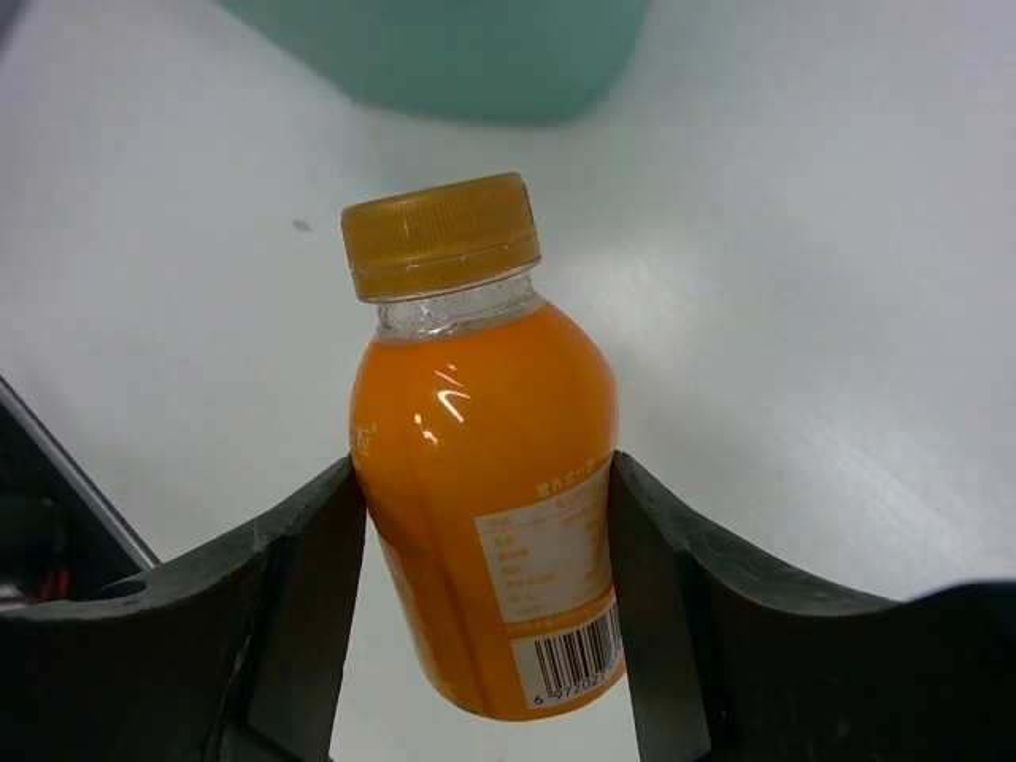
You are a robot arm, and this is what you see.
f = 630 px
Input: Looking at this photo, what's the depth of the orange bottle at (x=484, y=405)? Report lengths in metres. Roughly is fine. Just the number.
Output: 0.11
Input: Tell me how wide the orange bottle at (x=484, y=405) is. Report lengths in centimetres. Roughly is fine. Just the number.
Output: 5
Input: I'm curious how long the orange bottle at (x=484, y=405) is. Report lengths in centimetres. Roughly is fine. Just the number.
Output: 11
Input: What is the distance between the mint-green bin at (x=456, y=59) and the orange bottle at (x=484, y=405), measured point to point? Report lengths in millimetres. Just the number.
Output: 258
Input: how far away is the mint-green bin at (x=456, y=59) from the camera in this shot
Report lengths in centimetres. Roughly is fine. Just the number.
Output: 31
